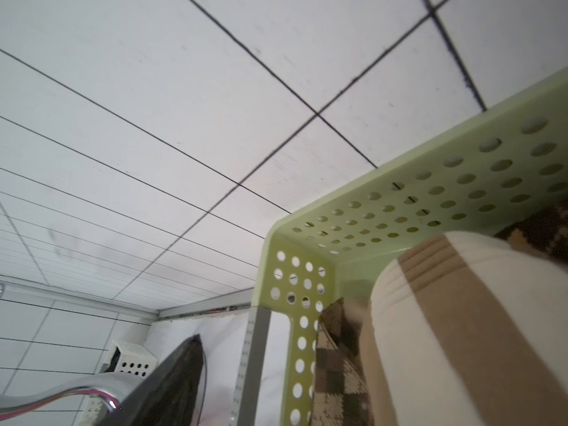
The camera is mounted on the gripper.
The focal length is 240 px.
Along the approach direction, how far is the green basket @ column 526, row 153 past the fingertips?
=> 4.1 cm
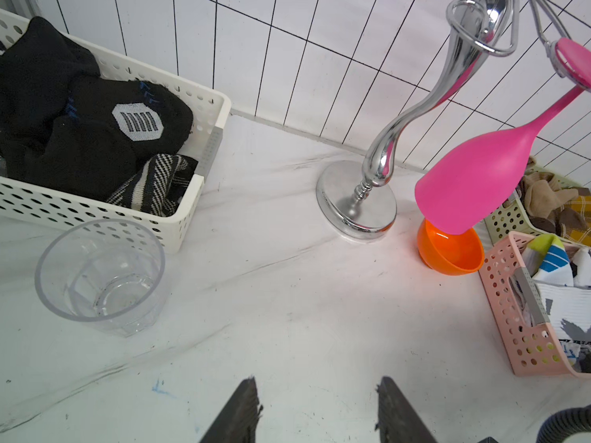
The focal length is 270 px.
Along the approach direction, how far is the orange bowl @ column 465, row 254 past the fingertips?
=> 32.4 cm
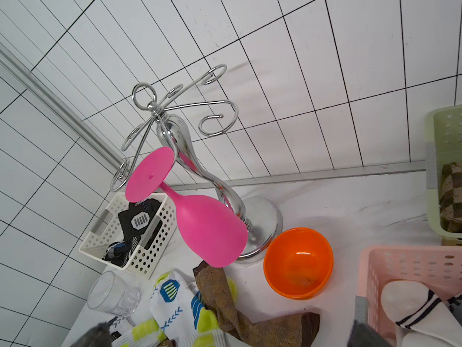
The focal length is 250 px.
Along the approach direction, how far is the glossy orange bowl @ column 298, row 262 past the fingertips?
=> 27.9 cm
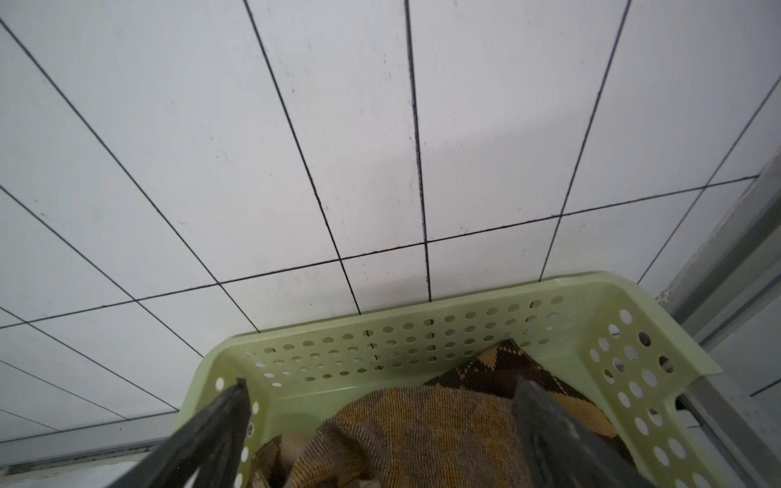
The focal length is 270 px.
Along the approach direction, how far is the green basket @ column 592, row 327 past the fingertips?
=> 9.5 cm
